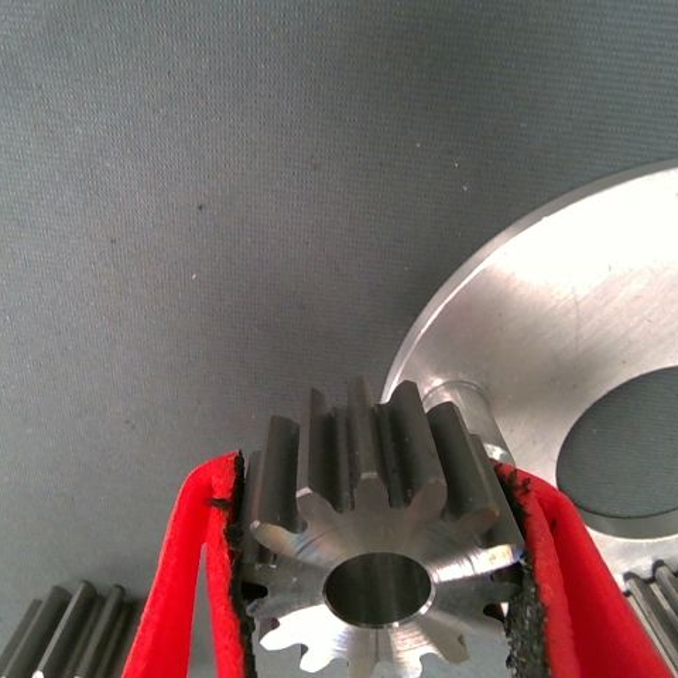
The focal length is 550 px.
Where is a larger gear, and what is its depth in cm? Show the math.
Pixel: (382, 550)
Endpoints: (245, 525), (518, 533)
Size in pixels = sqrt((518 - 245)^2 + (533 - 525)^2) = 273 px
Actual size: about 3.7 cm
Distance = focal length * actual size / size in pixels = 550 * 3.7 / 273 = 7.5 cm
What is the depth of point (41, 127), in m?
0.11
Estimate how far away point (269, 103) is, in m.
0.10
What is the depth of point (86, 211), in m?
0.11
